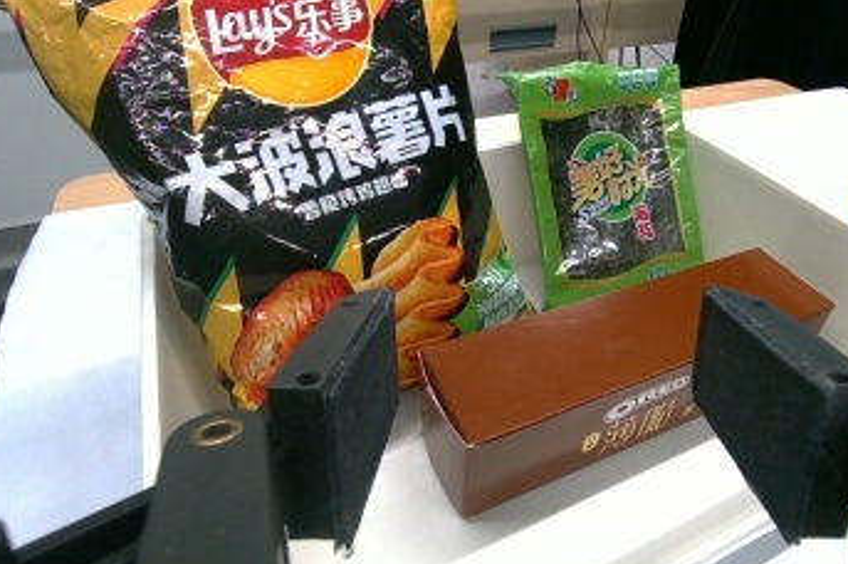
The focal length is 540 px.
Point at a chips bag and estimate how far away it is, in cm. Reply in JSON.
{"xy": [599, 112], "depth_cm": 29.3}
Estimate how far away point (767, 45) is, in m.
1.420
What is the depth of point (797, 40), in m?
1.442
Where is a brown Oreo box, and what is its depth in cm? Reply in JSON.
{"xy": [562, 387], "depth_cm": 19.8}
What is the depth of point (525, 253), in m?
0.332
